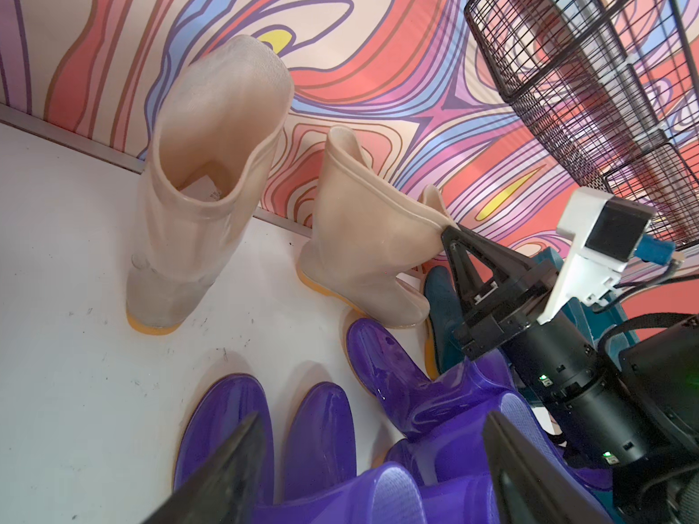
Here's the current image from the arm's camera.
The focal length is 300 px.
Would a small leftward shift of the gripper, as seen by the wrist camera, take it toward or away from the purple boot located at x=421, y=403?
Answer:
away from
If this photo were turned upside down, which would then appear higher in it: the beige boot located at x=377, y=232 or the purple boot located at x=421, y=403?
Answer:
the purple boot
